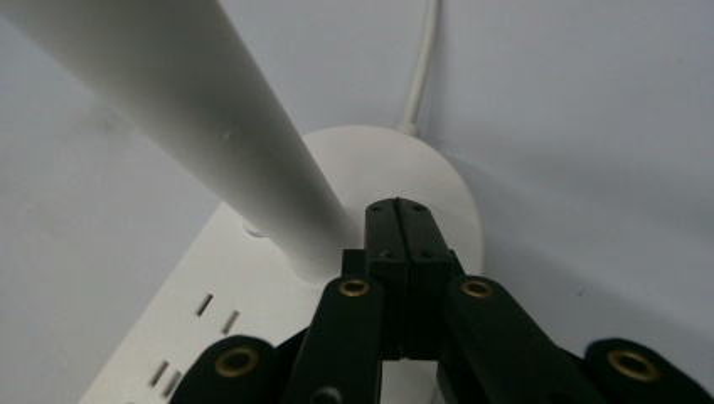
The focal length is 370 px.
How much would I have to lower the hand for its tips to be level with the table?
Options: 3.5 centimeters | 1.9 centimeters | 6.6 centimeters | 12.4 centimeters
3.5 centimeters
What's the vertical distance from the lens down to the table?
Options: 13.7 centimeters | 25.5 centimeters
13.7 centimeters
